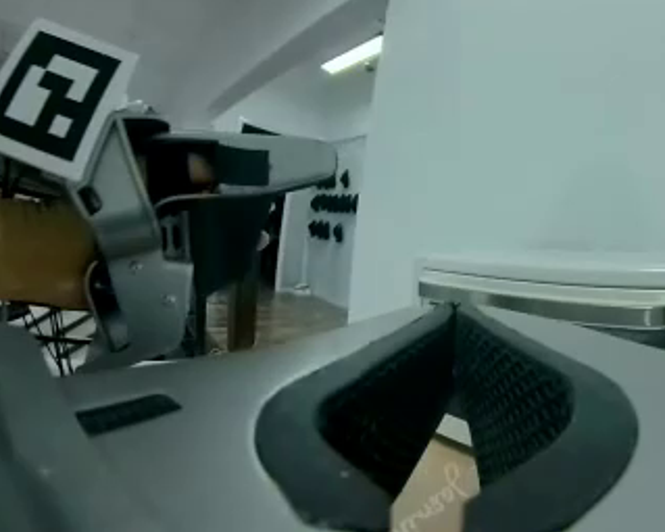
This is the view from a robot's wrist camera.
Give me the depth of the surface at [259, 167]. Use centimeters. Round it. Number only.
18
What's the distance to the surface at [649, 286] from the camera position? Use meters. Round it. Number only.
0.21
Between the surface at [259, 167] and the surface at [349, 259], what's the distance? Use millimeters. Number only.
3819
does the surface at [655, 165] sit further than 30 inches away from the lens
Nope.
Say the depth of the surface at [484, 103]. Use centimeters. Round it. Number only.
69
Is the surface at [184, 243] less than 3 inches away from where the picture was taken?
Nope.
